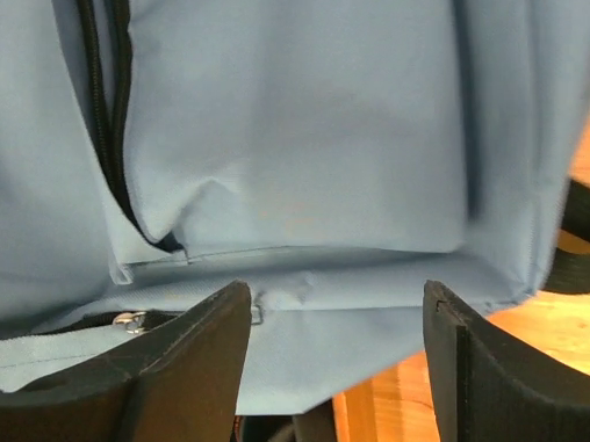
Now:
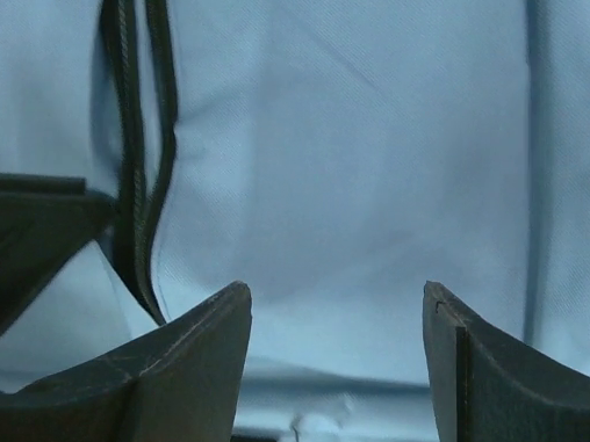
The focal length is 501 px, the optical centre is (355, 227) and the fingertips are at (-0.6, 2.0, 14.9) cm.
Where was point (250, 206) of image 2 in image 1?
[204, 89]
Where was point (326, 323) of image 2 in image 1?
[284, 189]
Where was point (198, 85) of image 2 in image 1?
out of view
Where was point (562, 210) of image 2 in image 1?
[487, 58]
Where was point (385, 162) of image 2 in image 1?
[323, 33]
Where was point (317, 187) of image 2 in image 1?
[264, 64]
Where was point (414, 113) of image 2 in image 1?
out of view
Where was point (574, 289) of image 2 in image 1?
[503, 127]
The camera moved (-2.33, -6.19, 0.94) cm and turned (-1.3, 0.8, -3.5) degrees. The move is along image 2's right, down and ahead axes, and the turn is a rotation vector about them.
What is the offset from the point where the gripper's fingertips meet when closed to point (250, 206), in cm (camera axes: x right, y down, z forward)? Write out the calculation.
Match in image 1: (204, 89)
Lens distortion: small
Corrected for the turn = (204, 89) rotated by (1.3, -0.8, 3.5) degrees = (204, 67)
Parallax in y = 67 − 206 = -139 px
Pixels from centre = 67 − 227 = -160 px
Depth = (focal length × move down − pixels from centre × move ahead) ÷ parallax = (501 × (-6.19) − (-160) × 0.94) ÷ (-139) = (-3101.19 − (-150.4)) ÷ (-139) = -2950.79 ÷ (-139) = 21.2 cm
Right of the camera = (x − centre x) × depth ÷ focal length = (250 − 355) × 21.2 ÷ 501 = -4.4 cm
Down from the camera = (y − centre y) × depth ÷ focal length = (206 − 227) × 21.2 ÷ 501 = -0.9 cm
From the fingertips = (right, down, depth) − fingertips = (-4.4, -0.9, 21.2) − (-0.6, 2.0, 14.9) = (-3.8, -2.9, 6.3) cm
Would the fingertips close on that exact spot? no
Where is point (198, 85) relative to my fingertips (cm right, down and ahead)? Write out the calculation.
Match in image 1: out of view, so can't triangulate
Depth ≈ 21.7 cm
Right of the camera = (x − centre x) × depth ÷ focal length = (198 − 355) × 21.7 ÷ 501 = -6.8 cm
Down from the camera = (y − centre y) × depth ÷ focal length = (85 − 227) × 21.7 ÷ 501 = -6.2 cm
From the fingertips = (right, down, depth) − fingertips = (-6.8, -6.2, 21.7) − (-0.6, 2.0, 14.9) = (-6.2, -8.2, 6.8) cm
Would the fingertips close on that exact spot? no
